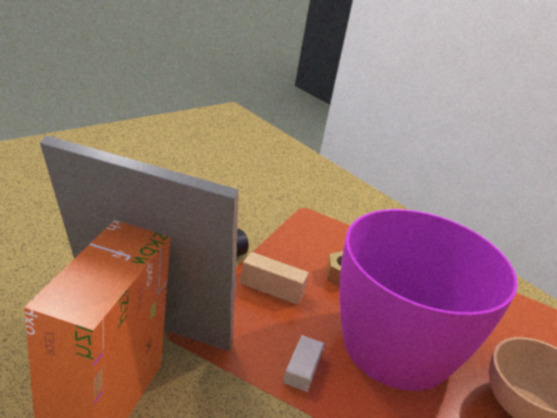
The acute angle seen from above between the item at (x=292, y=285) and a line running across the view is 21 deg.
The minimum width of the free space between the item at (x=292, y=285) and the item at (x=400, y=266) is 0.043 metres.
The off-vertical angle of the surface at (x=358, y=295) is 6 deg.
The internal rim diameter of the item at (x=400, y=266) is 0.145 metres.
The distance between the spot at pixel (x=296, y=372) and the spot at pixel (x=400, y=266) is 0.169 metres.
